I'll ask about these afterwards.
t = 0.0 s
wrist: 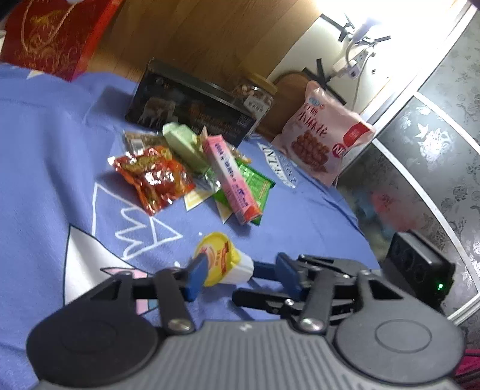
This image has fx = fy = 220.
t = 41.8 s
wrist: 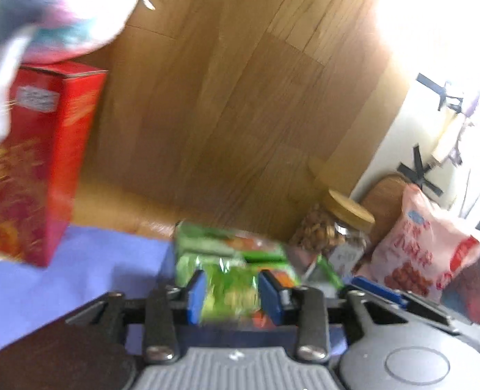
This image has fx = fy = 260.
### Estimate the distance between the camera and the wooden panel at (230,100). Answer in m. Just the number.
0.293

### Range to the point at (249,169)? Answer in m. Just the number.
0.351

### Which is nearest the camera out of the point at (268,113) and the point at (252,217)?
point at (268,113)

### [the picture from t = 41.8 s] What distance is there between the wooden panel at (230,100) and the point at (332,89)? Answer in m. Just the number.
0.137

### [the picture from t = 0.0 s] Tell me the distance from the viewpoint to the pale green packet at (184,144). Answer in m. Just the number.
0.263

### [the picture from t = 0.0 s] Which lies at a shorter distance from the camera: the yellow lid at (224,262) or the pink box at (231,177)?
yellow lid

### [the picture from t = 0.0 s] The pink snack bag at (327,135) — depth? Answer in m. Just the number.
0.547

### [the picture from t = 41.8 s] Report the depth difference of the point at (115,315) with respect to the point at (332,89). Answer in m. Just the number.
-0.234

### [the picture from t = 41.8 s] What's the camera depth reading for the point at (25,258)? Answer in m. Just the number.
0.188

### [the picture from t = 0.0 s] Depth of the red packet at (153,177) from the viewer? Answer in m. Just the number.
0.210

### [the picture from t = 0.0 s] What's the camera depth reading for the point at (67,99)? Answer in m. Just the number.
0.209

